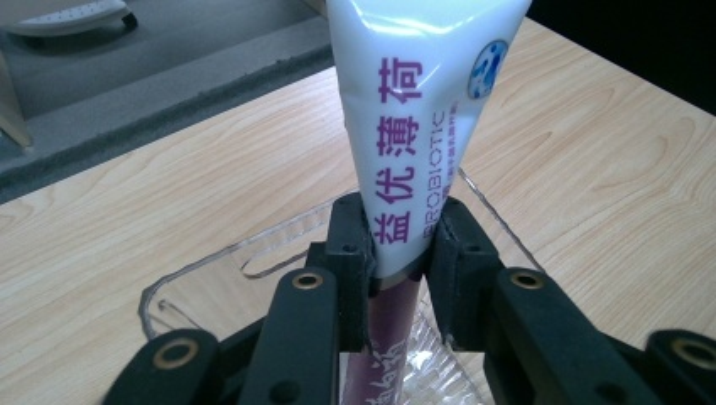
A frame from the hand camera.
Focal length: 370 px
From the camera's viewpoint, is the spot at column 544, row 211 closer in than the tube at pixel column 423, row 127? Answer "missing" if you can't see it. no
Tell me the distance from the camera to the spot at column 470, row 367. Use inches. Answer in a sentence. The camera is 7.9 in from the spot at column 470, row 367.
What distance separates the spot at column 169, row 71 from the camera in inches? Tell me briefly. Depth: 52.7 in.
